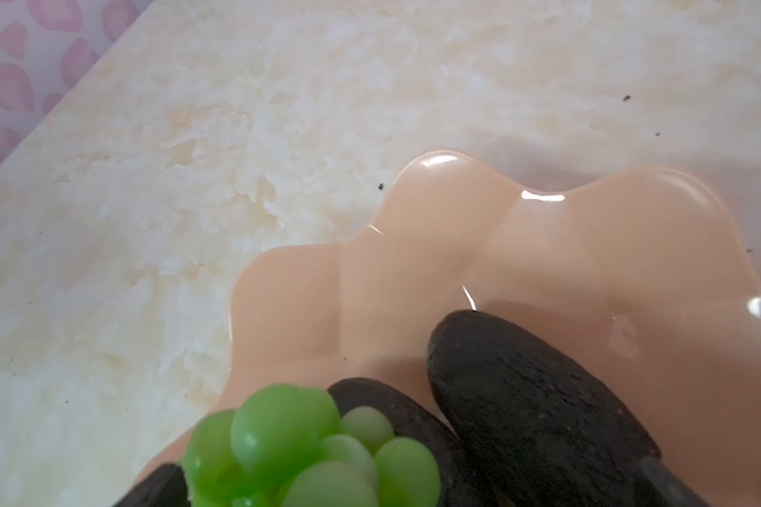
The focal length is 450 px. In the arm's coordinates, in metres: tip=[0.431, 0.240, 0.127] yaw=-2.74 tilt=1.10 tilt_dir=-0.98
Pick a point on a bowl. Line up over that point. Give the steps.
Bowl: pixel (669, 244)
Going straight down, the gripper lands at: (464, 506)
Error right in the picture ~ 0.082 m
Error up in the picture ~ 0.074 m
Picture right, in the arm's axes = (cos(yaw), sin(yaw)) = (cos(-2.74), sin(-2.74)) = (-0.920, -0.391)
Picture up, in the arm's axes = (-sin(yaw), cos(yaw)) = (0.391, -0.920)
Move = error right * picture right + error up * picture up = 0.082 * (-0.920, -0.391) + 0.074 * (0.391, -0.920) = (-0.047, -0.100) m
New position = tip + move = (0.431, 0.240) + (-0.047, -0.100) = (0.384, 0.140) m
Distance to move = sqrt((-0.047)**2 + (-0.100)**2) = 0.110 m
Lined up before the move (within 0.02 m)? 0.110 >= 0.02, so no
